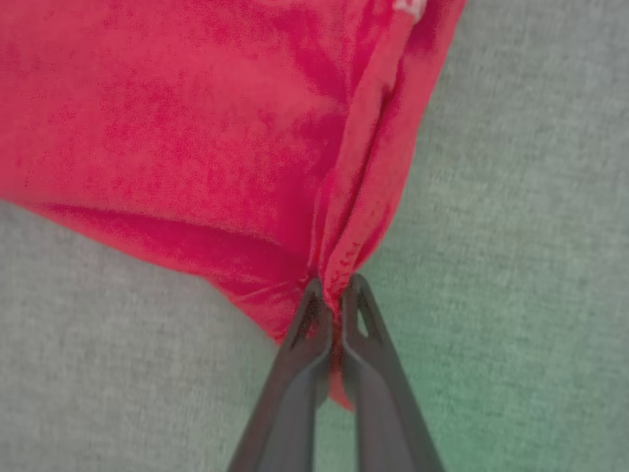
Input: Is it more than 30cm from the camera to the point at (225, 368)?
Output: no
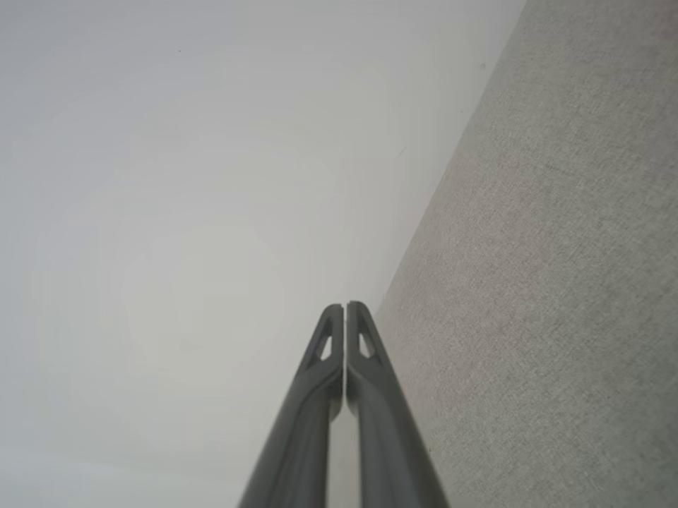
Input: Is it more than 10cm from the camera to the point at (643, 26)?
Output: yes
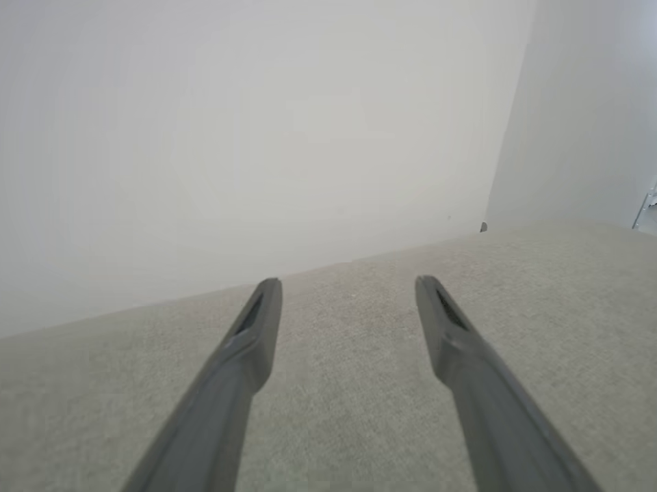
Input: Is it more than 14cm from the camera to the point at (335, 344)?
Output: yes
